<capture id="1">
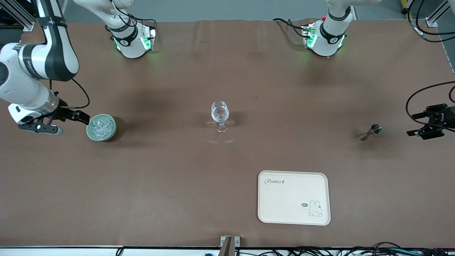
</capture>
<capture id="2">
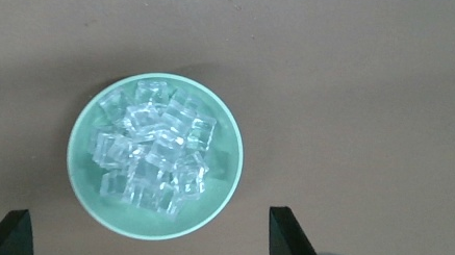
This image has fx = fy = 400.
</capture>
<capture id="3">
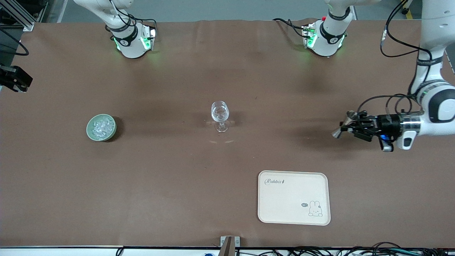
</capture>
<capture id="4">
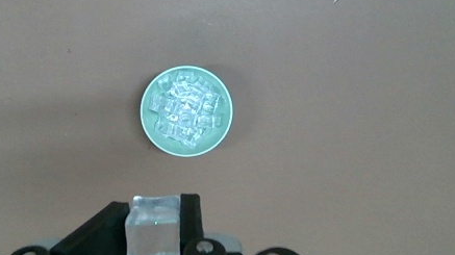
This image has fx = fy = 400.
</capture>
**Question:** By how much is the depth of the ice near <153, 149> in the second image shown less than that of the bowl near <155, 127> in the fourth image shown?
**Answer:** 288 mm

